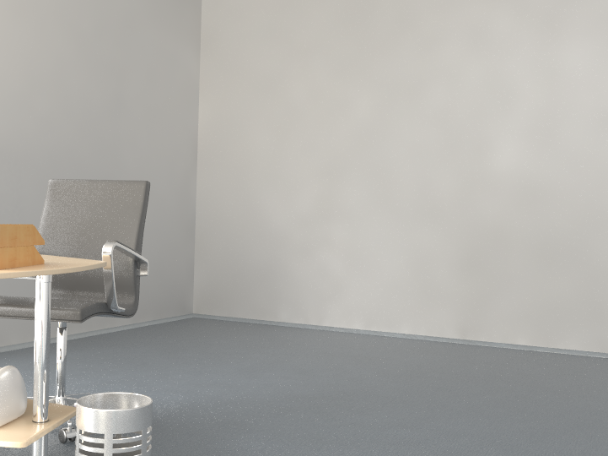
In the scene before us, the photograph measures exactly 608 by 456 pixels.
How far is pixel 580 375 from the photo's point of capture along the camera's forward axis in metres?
4.68

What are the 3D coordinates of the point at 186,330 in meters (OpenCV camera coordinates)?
(-0.94, 0.82, 5.91)

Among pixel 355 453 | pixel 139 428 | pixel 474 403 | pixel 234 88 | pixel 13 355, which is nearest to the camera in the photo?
pixel 139 428

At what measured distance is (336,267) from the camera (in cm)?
624

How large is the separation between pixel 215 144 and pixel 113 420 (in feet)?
16.2

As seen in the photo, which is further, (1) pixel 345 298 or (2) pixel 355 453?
(1) pixel 345 298

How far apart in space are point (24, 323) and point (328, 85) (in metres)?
3.08

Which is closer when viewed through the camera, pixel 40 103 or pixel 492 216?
pixel 40 103

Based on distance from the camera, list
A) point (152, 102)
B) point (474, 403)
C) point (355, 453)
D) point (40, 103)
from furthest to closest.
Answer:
point (152, 102) → point (40, 103) → point (474, 403) → point (355, 453)

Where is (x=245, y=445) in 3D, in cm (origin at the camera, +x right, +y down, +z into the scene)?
(-23, 85, 291)

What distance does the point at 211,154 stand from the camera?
673 cm

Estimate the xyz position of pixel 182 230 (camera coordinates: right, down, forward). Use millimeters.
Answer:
(-1080, 19, 6600)

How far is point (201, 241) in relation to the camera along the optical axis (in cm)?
676

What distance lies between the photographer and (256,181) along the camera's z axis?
6.54 meters

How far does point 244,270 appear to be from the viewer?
658cm

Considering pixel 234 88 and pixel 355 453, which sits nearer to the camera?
pixel 355 453

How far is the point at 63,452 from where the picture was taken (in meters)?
2.72

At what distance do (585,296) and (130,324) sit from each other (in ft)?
11.3

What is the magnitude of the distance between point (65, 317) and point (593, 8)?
4.44 metres

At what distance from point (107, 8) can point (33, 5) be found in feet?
2.58

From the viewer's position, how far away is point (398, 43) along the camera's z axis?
6.05 meters

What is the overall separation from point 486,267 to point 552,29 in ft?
5.91

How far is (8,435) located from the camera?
1.96 m
